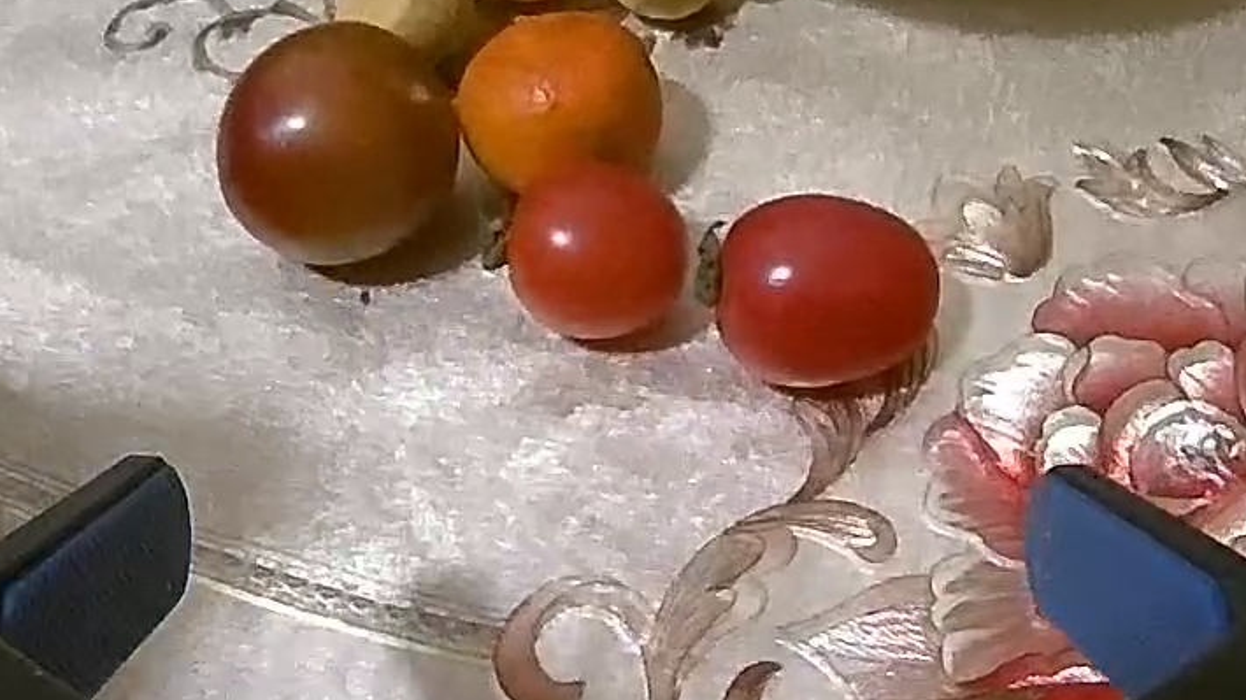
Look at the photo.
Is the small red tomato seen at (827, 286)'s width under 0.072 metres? Yep
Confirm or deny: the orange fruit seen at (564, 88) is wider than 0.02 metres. Yep
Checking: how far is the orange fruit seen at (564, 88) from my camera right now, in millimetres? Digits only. 214
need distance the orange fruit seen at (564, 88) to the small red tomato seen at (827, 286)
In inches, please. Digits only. 2.2
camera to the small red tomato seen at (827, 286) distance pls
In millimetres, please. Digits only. 187
